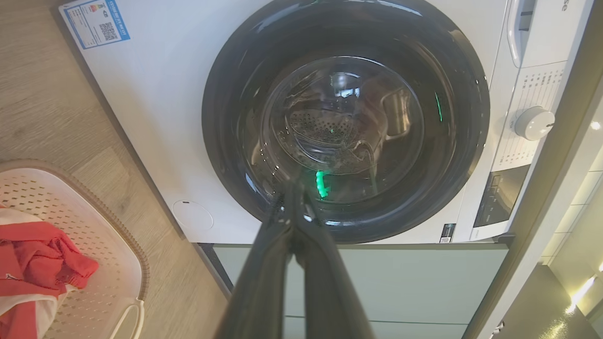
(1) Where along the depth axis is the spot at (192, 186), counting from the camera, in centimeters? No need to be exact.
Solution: 59 centimeters
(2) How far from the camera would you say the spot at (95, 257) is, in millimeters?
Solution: 415 millimeters
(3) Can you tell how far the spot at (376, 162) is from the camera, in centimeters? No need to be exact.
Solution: 51 centimeters
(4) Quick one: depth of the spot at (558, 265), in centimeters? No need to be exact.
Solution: 133 centimeters
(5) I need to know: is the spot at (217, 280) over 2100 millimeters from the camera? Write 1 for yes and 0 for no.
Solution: 0
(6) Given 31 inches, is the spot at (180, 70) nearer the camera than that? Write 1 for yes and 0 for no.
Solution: 1
